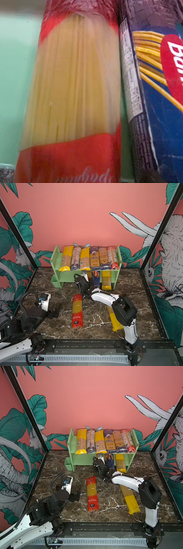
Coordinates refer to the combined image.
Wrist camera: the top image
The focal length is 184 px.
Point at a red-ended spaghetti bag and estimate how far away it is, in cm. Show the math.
Location: (74, 89)
Edges: (26, 106), (120, 107)
Apparent size = sqrt((120 - 26)**2 + (107 - 106)**2) = 94 px
Physical size ~ 6.6 cm
Distance = focal length * physical size / apparent size = 184 * 6.6 / 94 = 12.9 cm
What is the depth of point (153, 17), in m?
0.171
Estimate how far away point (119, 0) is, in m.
0.216
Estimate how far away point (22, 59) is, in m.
0.186
